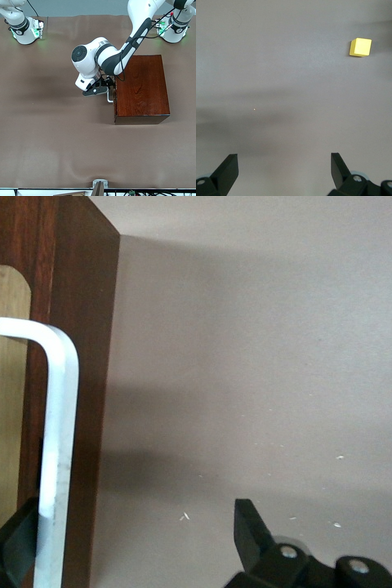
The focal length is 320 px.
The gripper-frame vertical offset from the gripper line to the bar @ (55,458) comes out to 3.8 centimetres up.
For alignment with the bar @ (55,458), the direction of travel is left.
